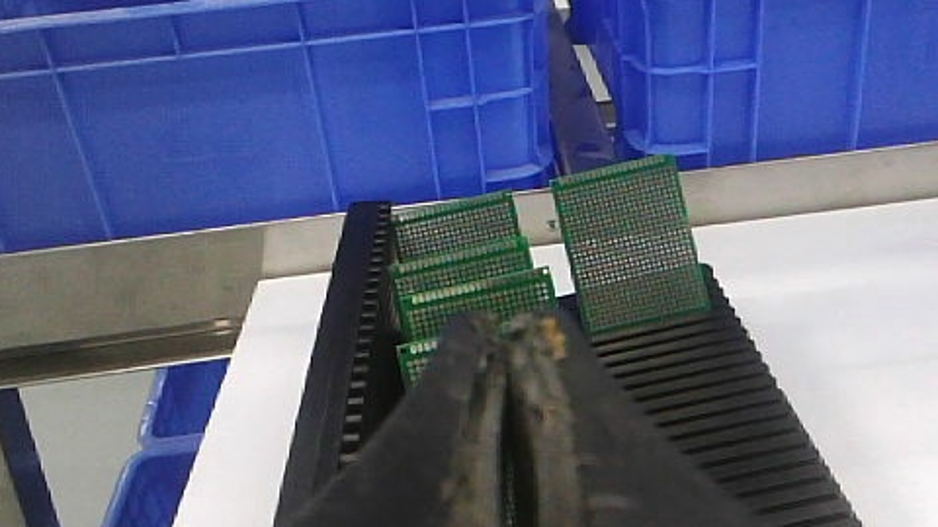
Would you mind estimating how wide the circuit boards is (centimeters)? Roughly is fine. Number only.
6

Camera distance of the circuit boards (centimeters)? Roughly is fine. Number only.
45

What's the range from the camera to the rack (centimeters)? Roughly is fine. Number only.
37

